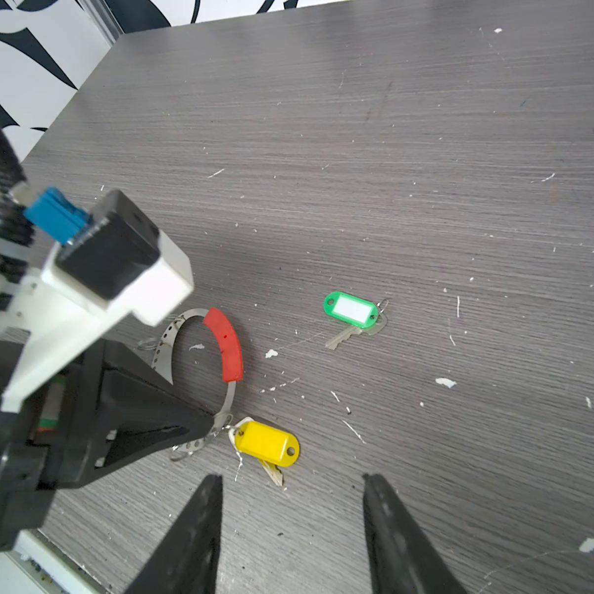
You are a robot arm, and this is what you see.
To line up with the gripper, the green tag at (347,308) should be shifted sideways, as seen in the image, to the left.
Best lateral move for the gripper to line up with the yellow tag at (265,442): left.
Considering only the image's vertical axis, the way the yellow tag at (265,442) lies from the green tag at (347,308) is down.
